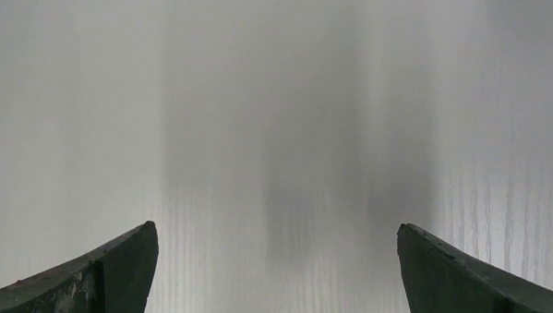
I'm checking: the surface at (318, 279) further than 44 centimetres from the camera?
nope
Depth reading at the surface at (480, 158) in cm? Leave out the unit.
19.7
Which sits in front relative to the camera, the surface at (532, 126) or the surface at (186, 68)?
surface at (532, 126)
